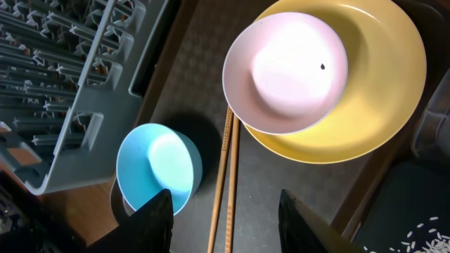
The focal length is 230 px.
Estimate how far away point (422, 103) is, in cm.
21.5
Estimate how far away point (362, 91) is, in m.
0.24
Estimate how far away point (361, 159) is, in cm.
23.7
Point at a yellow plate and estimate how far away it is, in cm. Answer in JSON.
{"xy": [380, 105], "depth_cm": 22.8}
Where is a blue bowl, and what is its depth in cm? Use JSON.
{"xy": [158, 169], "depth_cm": 33.4}
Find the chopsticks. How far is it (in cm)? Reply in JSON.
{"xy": [233, 156], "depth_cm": 28.6}
